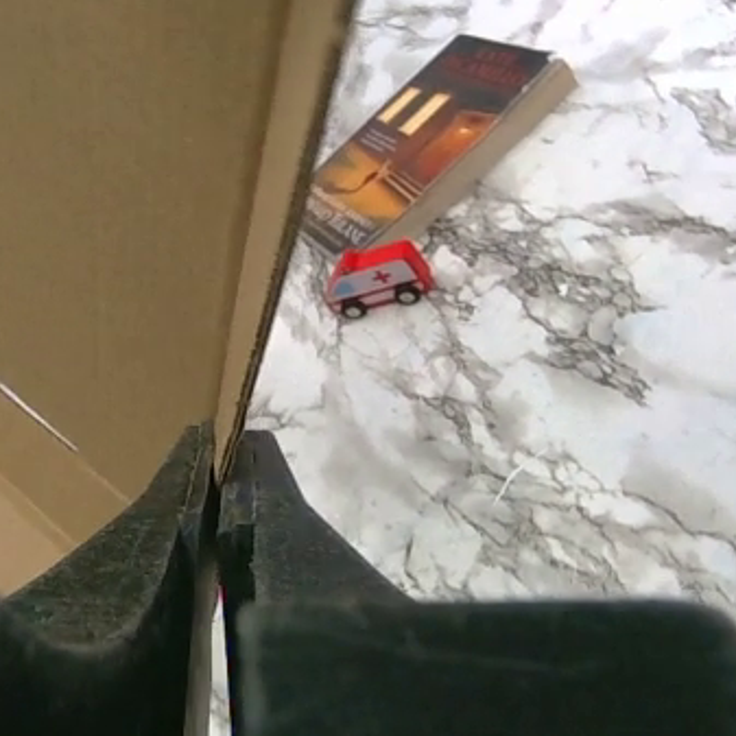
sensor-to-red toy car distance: 20.9 inches
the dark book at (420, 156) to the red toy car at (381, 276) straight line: 4.4 inches
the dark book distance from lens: 23.3 inches
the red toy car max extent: 2.6 inches
